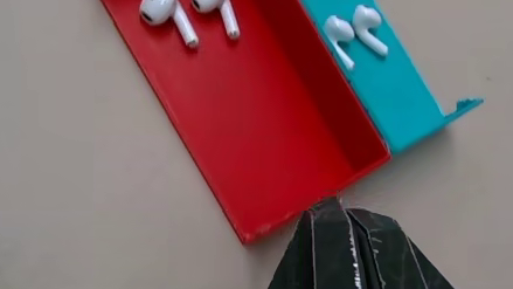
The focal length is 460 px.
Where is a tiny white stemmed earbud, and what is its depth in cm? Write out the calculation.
Pixel: (366, 19)
Edge pixels: (364, 6), (373, 51)
Apparent size = sqrt((373 - 364)^2 + (51 - 6)^2) = 46 px
Actual size ≈ 2.5 cm
Depth = focal length * actual size / apparent size = 460 * 2.5 / 46 = 25.0 cm
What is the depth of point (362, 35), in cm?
26.3
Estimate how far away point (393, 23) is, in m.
0.282
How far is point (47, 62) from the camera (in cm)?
19.4
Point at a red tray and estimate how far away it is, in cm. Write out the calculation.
Pixel: (277, 132)
Edge pixels: (154, 90), (299, 4)
Apparent size = sqrt((299 - 154)^2 + (90 - 4)^2) = 169 px
Actual size ≈ 7.9 cm
Depth = focal length * actual size / apparent size = 460 * 7.9 / 169 = 21.5 cm
